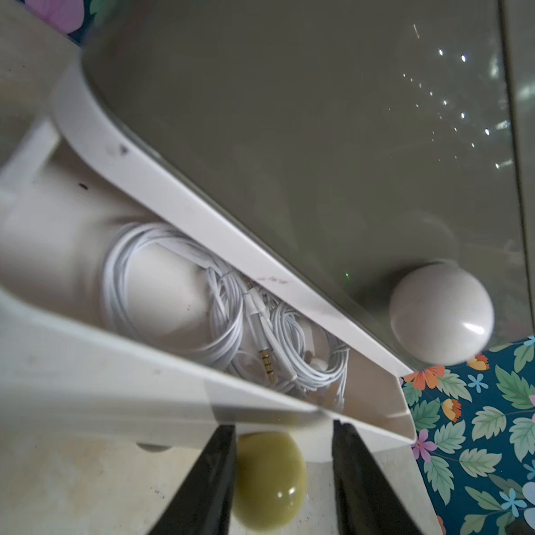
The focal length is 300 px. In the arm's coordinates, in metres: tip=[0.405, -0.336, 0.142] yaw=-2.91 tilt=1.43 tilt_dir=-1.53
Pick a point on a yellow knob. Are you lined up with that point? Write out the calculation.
Yellow knob: at (269, 482)
Where the gripper would land if lowered vertically: (83, 507)
Gap right in the picture ~ -0.010 m (measured in the arm's xy plane; from this camera angle, the point appears right of the landing spot)
Gap up in the picture ~ -0.014 m (measured in the arm's xy plane; from this camera angle, the point appears above the landing spot)
Picture right, in the arm's axes = (cos(yaw), sin(yaw)) = (cos(-2.91), sin(-2.91)) = (-0.973, -0.230)
Picture up, in the arm's axes = (-sin(yaw), cos(yaw)) = (0.230, -0.973)
Move = gap right * picture right + gap up * picture up = -0.010 * (-0.973, -0.230) + (-0.014) * (0.230, -0.973) = (0.007, 0.016) m
Target = tip + move = (0.405, -0.336) + (0.007, 0.016) = (0.412, -0.320) m
Length of the move = sqrt(0.007**2 + 0.016**2) = 0.017 m
Lined up (within 0.02 m)? 0.017 < 0.02, so yes
